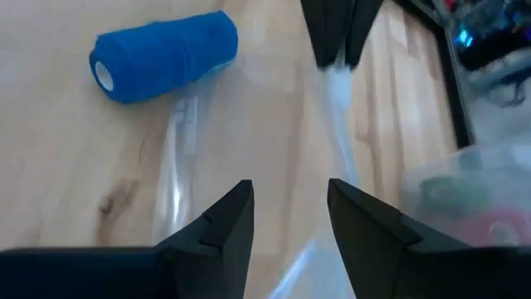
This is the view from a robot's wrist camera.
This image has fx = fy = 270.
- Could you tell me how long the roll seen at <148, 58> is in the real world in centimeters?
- about 10.8 cm
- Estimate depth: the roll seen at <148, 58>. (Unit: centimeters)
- about 16.4 cm
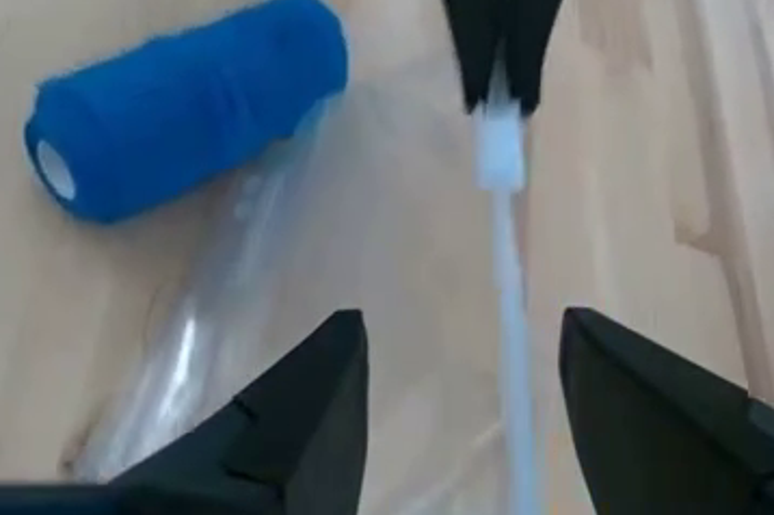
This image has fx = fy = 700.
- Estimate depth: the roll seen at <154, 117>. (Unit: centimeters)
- about 19.7 cm
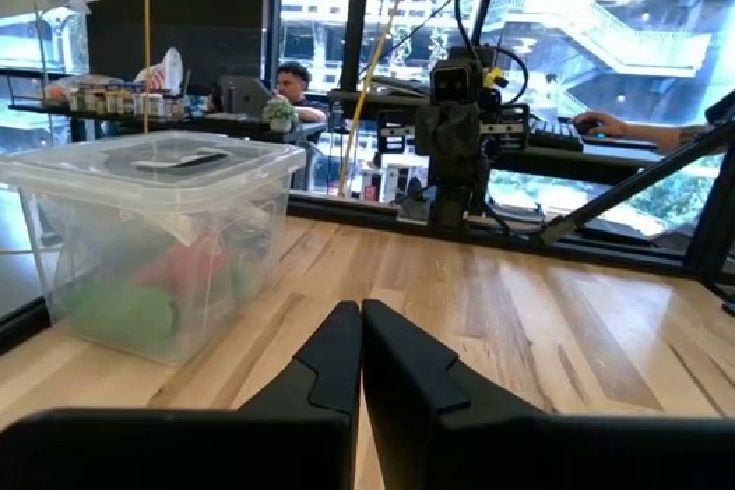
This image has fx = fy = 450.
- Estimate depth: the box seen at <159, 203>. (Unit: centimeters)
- about 33.0 cm
